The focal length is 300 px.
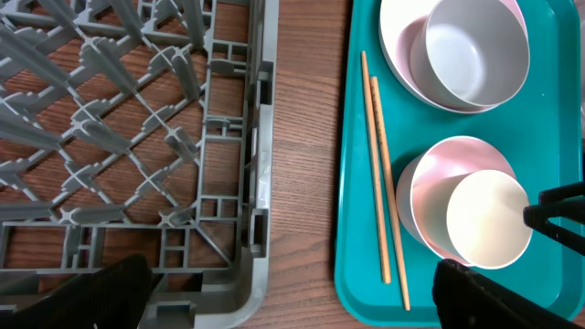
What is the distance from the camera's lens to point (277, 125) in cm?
29.4

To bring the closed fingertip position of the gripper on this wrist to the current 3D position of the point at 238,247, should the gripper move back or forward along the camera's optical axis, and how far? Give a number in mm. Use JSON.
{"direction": "forward", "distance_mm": 162}

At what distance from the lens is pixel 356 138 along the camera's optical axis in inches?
12.11

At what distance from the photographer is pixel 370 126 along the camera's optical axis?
0.31 m

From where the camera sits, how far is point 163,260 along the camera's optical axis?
24.2 centimetres

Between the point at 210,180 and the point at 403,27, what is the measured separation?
263mm

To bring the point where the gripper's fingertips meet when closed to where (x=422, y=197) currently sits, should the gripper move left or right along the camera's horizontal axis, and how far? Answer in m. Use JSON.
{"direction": "right", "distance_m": 0.116}

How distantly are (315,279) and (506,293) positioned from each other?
0.23 m

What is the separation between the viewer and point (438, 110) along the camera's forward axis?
332 mm

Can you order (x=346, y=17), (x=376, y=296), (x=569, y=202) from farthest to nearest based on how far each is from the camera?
1. (x=346, y=17)
2. (x=376, y=296)
3. (x=569, y=202)

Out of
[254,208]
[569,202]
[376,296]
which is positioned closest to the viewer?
[254,208]

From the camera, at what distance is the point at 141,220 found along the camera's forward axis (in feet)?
0.84

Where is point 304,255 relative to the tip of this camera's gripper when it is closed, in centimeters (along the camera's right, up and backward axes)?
(1.2, -5.3, -19.1)

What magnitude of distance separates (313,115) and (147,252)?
19.9 cm

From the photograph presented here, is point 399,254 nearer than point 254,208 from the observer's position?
No

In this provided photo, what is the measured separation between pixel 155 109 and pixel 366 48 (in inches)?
8.80

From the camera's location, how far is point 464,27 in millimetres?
332

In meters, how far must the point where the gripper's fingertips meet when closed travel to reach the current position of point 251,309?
0.10

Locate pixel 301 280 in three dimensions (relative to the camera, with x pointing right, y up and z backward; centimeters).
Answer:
(0.7, -10.9, -28.3)

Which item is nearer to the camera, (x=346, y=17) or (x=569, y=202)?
(x=569, y=202)

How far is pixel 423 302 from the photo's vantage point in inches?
12.03

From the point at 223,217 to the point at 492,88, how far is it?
0.31 m

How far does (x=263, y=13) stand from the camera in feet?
0.66

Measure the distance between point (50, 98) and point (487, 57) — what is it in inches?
17.18

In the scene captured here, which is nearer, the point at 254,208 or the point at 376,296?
the point at 254,208

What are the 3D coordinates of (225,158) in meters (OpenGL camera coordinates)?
(-0.063, 0.007, -0.274)

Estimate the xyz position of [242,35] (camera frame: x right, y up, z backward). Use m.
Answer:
(-0.050, 0.129, -0.293)
